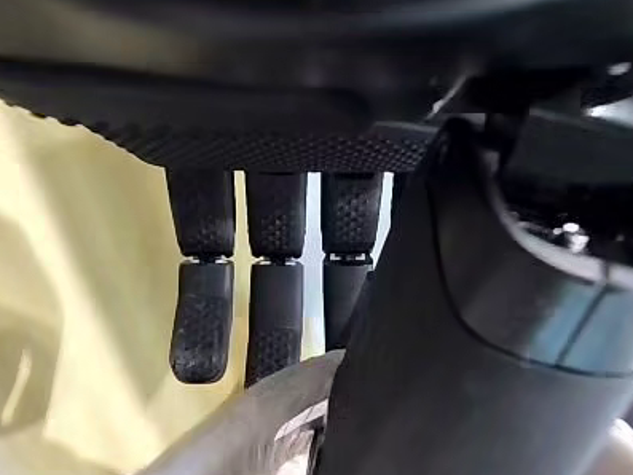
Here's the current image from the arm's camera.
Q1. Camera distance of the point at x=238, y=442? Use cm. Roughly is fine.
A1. 9 centimeters

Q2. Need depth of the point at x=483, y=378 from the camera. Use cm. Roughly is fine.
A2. 5 centimeters

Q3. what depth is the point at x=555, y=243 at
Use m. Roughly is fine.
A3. 0.05 meters

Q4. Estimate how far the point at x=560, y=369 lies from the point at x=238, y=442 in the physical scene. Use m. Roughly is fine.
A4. 0.06 meters

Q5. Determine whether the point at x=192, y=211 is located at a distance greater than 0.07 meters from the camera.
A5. Yes

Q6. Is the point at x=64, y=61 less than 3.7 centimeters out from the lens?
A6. No

